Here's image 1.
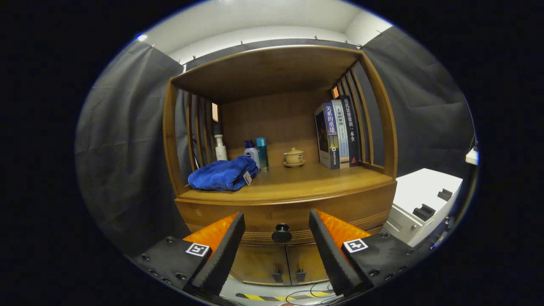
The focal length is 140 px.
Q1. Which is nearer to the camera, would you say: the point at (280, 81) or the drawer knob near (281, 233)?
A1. drawer knob near (281, 233)

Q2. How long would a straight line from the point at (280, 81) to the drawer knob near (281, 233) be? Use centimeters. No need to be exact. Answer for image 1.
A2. 55

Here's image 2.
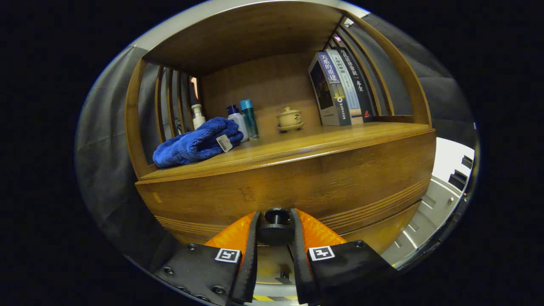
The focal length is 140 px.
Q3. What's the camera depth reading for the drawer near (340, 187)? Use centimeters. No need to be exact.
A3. 14

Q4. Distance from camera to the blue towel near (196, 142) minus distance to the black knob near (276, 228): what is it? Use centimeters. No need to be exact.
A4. 9

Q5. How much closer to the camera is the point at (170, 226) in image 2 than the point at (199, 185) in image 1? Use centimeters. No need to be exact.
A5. 15

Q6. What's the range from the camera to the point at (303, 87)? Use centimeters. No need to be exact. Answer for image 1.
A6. 53

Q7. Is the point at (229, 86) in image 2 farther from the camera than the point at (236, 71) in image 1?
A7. yep

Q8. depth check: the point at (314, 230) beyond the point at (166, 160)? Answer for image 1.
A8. nope

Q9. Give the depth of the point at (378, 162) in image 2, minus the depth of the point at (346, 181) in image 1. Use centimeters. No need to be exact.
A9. -18

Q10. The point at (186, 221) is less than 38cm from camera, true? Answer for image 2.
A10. yep

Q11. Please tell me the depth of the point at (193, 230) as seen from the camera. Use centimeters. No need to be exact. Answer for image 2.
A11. 18

